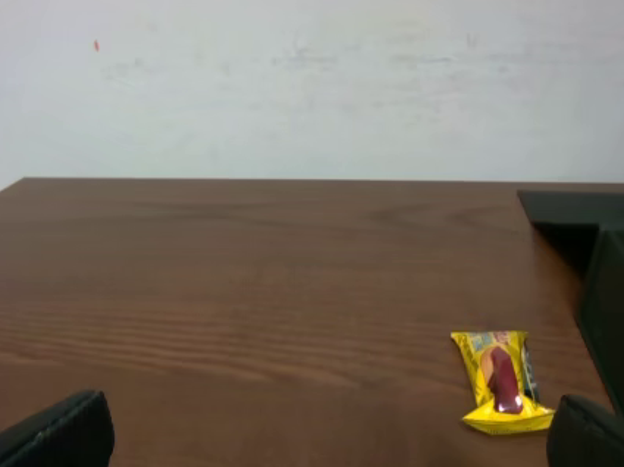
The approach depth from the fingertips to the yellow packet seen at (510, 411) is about 0.132 metres.
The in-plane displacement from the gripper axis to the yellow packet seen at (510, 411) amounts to 0.105 metres right and 0.131 metres down.
